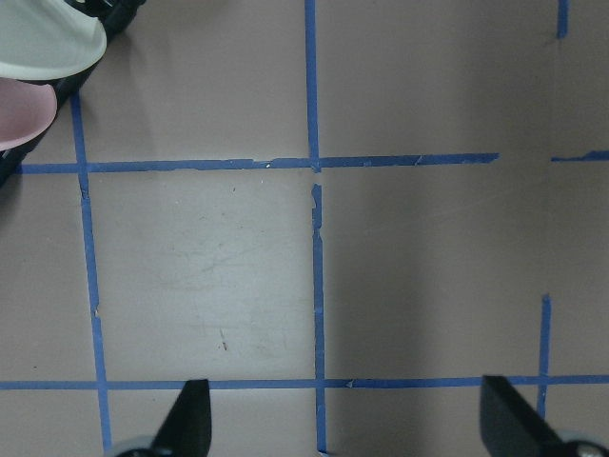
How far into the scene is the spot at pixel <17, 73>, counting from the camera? 12.3 inches
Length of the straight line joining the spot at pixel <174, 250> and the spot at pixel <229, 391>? 6.6 inches
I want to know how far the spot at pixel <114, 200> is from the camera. 18.0 inches
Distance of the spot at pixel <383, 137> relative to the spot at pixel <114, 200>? 11.2 inches
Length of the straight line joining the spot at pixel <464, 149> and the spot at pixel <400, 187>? 2.9 inches
